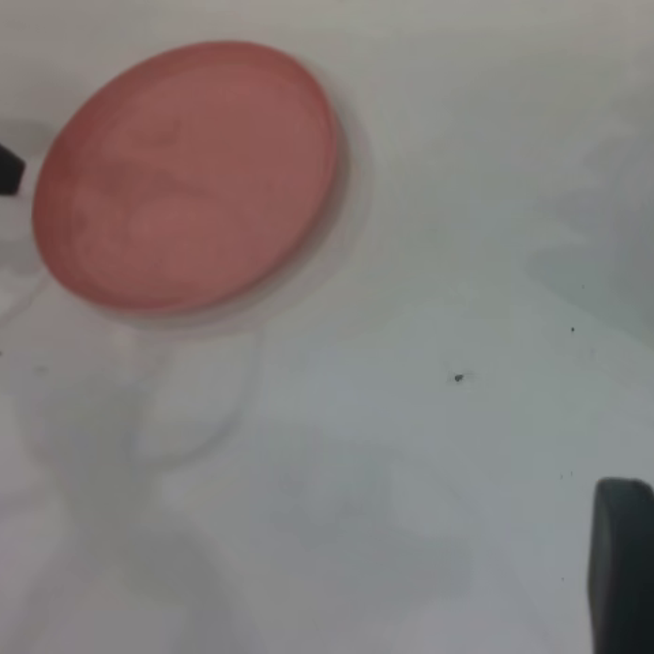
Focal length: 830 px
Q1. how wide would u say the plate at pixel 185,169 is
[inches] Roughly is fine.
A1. 8 in

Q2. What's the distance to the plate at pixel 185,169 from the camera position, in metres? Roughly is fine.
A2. 0.52 m

